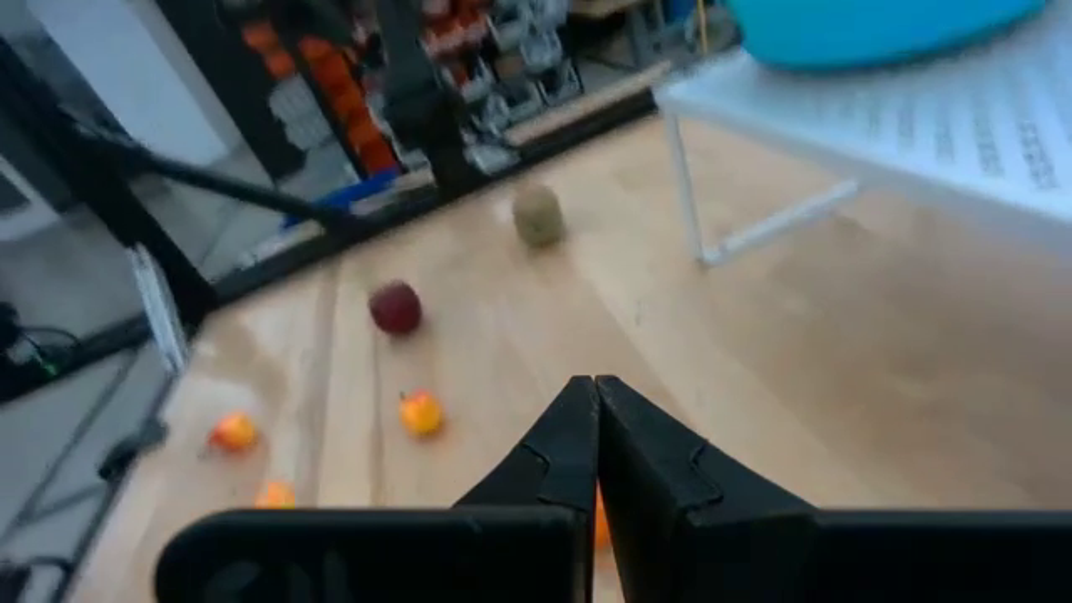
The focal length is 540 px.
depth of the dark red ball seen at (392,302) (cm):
46.2
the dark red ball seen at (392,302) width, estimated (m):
0.043
